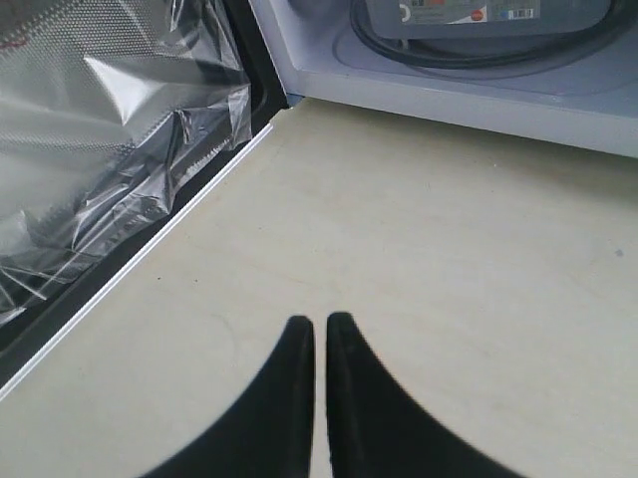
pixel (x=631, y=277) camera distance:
29.4cm
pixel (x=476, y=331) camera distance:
29.8cm
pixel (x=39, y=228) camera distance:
34.0cm
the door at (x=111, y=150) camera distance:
36.7cm
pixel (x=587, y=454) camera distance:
24.2cm
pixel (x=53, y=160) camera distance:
33.7cm
